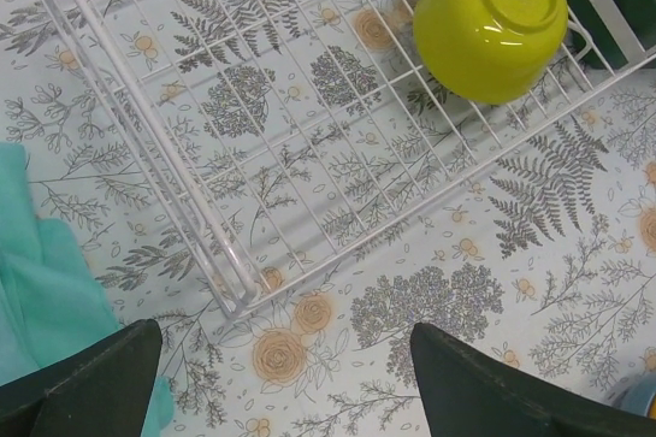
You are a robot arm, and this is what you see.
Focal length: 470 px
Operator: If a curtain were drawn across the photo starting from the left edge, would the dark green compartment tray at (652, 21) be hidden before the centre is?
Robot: No.
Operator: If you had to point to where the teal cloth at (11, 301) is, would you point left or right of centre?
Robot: Left.
